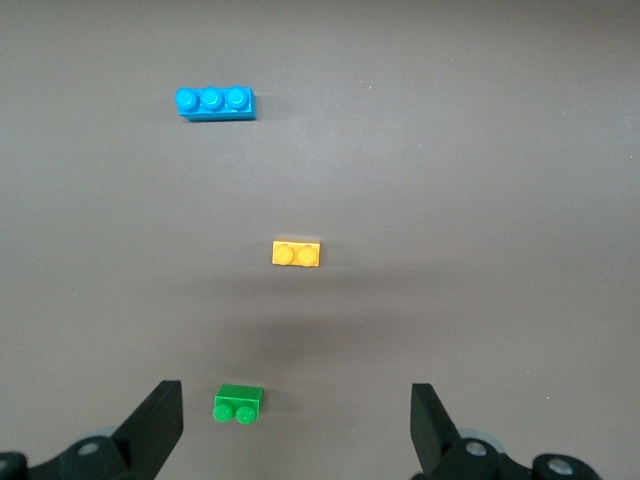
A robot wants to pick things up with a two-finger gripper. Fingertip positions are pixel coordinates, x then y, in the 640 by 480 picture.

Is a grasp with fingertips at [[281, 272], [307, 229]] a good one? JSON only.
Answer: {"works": true}

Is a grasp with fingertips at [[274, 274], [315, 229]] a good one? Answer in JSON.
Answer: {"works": true}

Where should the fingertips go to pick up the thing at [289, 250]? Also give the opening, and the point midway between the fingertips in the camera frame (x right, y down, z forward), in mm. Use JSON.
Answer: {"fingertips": [[295, 269], [297, 234]], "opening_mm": 50, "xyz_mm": [-37, 10, 546]}

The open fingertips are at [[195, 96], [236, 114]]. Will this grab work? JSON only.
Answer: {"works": false, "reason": "too_narrow"}

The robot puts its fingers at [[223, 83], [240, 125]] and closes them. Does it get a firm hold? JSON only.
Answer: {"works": true}

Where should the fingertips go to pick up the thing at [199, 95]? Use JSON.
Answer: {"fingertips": [[217, 85], [220, 124]]}

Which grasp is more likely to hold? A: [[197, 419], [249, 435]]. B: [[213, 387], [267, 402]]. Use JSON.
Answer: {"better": "B", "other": "misses"}

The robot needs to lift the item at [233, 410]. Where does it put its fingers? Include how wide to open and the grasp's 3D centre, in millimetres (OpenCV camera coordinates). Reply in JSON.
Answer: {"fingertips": [[209, 404], [269, 403]], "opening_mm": 88, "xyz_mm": [-122, 234, 567]}

